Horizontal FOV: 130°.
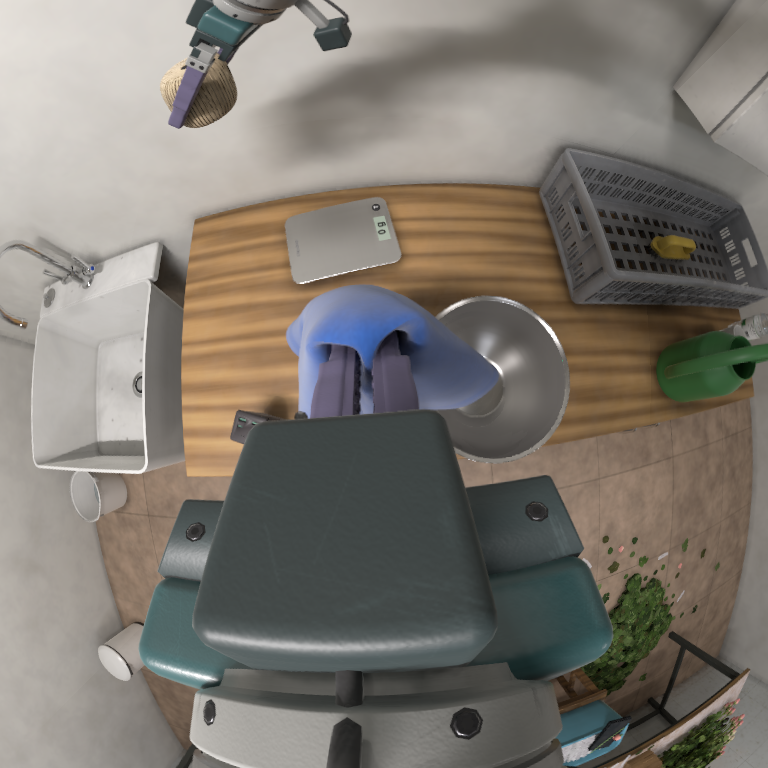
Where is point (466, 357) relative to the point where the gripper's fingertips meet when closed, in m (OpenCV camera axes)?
(0.061, 0.007, 0.042)

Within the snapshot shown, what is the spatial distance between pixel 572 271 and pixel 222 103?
0.68 metres

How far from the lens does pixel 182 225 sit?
683mm

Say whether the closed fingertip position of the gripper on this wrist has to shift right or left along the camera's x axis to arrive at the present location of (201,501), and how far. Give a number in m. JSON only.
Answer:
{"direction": "left", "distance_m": 0.031}

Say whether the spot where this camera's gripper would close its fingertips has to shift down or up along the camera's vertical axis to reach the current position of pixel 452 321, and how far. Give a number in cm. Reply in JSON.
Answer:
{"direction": "up", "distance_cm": 8.1}

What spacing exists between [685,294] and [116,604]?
302.4 cm

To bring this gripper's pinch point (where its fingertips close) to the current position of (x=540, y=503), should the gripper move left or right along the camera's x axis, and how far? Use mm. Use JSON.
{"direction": "right", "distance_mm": 39}

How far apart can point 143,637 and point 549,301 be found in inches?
29.42

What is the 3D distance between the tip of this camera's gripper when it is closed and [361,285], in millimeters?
46

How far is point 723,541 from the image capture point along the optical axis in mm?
1370

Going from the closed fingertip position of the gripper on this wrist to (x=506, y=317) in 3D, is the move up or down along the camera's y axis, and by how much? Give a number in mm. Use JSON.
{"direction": "up", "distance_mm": 91}

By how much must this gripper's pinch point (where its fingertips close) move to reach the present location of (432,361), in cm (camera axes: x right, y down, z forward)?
(3.4, 1.2, 0.7)

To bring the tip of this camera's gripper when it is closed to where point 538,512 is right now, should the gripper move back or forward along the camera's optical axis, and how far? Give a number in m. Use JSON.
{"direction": "back", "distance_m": 0.111}

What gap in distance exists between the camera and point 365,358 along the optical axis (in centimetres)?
12.9

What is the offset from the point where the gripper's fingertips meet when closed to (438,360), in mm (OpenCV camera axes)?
(38, 11, 10)

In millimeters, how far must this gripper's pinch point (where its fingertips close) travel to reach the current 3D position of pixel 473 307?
407

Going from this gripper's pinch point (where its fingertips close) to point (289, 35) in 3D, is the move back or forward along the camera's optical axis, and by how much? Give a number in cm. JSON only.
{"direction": "forward", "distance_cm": 11.2}

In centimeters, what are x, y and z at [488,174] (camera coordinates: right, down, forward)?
(23.6, -47.4, 64.2)

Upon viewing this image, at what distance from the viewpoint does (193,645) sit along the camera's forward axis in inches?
1.45

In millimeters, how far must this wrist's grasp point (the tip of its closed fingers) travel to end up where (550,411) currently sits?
455
